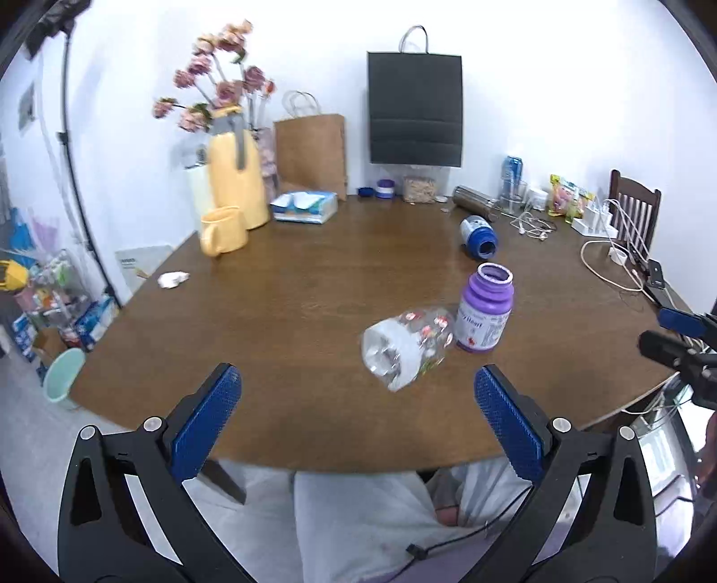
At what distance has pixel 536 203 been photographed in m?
0.790

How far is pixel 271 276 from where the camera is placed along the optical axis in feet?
1.530

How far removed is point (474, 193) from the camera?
0.696 metres

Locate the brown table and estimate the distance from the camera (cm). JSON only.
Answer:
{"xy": [291, 314], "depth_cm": 38.5}

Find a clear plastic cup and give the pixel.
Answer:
[406, 348]

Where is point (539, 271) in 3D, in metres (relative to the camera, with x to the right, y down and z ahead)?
(0.366, -0.030, 0.465)

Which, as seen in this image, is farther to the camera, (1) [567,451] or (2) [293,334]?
(2) [293,334]

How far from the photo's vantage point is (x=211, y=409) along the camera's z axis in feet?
0.254

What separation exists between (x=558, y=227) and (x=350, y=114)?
0.719 m

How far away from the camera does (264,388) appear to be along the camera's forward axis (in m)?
0.282

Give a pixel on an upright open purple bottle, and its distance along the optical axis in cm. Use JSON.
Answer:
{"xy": [486, 314], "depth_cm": 28.0}

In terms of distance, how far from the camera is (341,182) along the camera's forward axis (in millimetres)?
767

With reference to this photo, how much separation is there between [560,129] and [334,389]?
1076 mm

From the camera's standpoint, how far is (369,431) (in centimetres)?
24.1

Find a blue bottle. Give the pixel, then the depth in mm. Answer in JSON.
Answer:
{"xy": [480, 236], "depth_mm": 471}

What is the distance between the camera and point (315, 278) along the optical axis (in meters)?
0.458

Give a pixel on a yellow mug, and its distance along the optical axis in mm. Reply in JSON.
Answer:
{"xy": [222, 231], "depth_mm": 514}

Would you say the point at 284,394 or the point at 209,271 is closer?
the point at 284,394

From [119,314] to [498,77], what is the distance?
3.810ft

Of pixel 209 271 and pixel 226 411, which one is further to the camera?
pixel 209 271

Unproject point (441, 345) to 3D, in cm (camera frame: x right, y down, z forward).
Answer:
(8.9, 6.2, 27.7)

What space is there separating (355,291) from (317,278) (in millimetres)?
74
